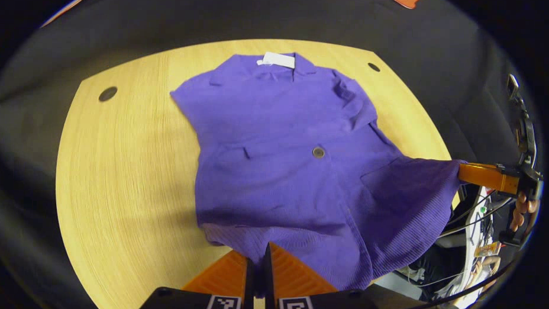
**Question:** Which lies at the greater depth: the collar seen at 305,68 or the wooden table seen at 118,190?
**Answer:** The collar

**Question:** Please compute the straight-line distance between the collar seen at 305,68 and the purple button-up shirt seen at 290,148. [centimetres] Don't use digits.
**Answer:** Thirty centimetres

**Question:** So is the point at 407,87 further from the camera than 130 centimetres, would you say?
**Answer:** No

